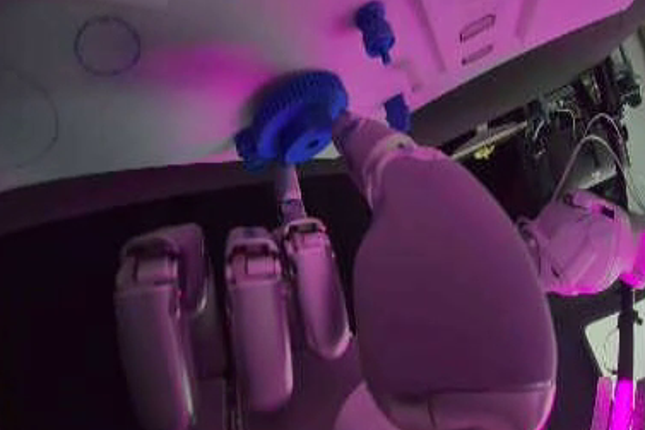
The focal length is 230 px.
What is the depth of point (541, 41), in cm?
15.6
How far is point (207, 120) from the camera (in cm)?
11.3
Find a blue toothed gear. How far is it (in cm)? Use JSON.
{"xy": [295, 119], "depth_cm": 12.4}
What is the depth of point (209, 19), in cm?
6.1
